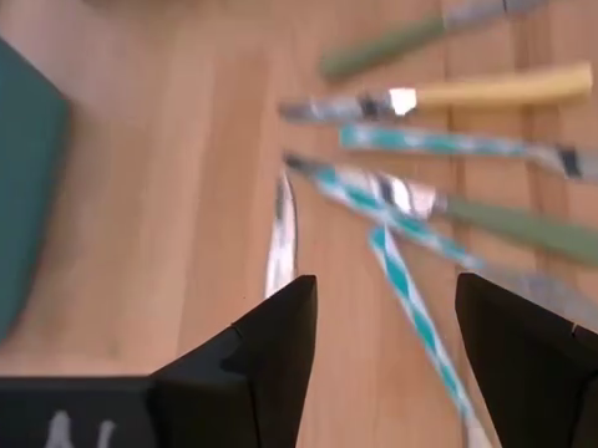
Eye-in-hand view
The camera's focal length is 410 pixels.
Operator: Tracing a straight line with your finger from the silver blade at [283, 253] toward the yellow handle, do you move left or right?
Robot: right
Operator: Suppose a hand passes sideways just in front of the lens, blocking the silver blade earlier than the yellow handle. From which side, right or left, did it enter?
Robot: left
